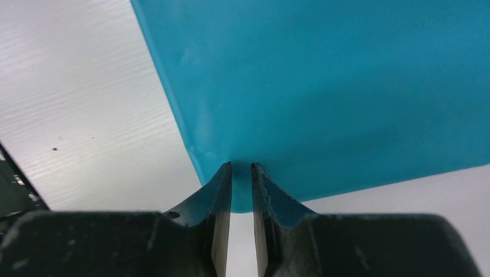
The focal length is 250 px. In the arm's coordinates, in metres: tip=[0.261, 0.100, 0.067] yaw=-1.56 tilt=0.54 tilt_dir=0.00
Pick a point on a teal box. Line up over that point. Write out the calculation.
Teal box: pixel (323, 75)
Where the gripper would land: (241, 142)
Offset right in the image ≈ 0.058 m
Offset up in the image ≈ 0.049 m
Image right, in the arm's axes = (cos(yaw), sin(yaw)) = (cos(-1.56), sin(-1.56)) = (0.011, -1.000)
Image up, in the arm's axes = (-sin(yaw), cos(yaw)) = (1.000, 0.011)
Move = offset right × image right + offset up × image up = 0.058 × (0.011, -1.000) + 0.049 × (1.000, 0.011) = (0.050, -0.057) m
Target = tip + move = (0.261, 0.100) + (0.050, -0.057) = (0.311, 0.043) m
Length of the move = √(0.050² + (-0.057)²) = 0.076 m
Lined up to begin with (within 0.02 m)? 0.076 ≥ 0.02, so no
